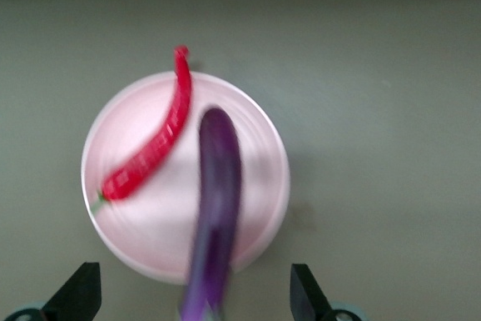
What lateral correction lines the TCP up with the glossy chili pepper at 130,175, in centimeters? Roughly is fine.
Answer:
7 centimeters to the left
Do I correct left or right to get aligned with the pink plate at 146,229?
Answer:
left
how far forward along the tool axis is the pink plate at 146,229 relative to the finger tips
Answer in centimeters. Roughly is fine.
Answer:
16 centimeters
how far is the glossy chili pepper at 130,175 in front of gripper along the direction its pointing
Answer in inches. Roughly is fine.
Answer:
6 inches
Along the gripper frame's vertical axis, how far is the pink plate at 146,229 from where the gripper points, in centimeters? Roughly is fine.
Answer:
4 centimeters down
